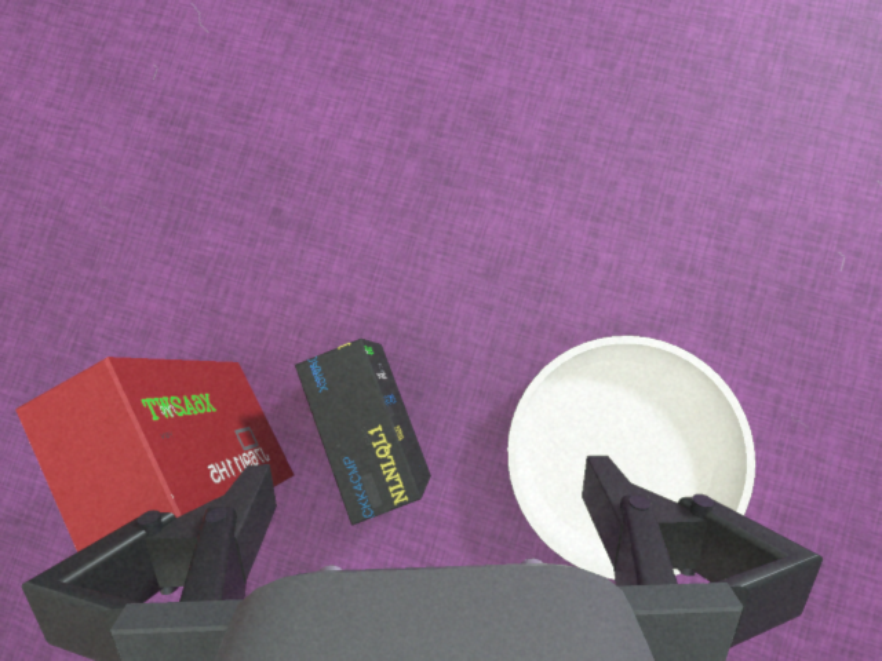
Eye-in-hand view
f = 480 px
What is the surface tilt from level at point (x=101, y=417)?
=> approx. 0 degrees
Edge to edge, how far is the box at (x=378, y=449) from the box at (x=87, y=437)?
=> approx. 28 millimeters
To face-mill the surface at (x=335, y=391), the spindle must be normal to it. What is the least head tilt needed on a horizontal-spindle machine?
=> approx. 90 degrees
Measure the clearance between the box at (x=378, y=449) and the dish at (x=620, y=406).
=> approx. 31 millimeters
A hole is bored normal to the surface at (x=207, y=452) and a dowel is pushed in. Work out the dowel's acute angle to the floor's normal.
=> approx. 90 degrees
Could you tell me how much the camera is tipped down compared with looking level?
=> approx. 84 degrees
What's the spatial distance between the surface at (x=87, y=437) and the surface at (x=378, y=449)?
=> approx. 80 millimeters
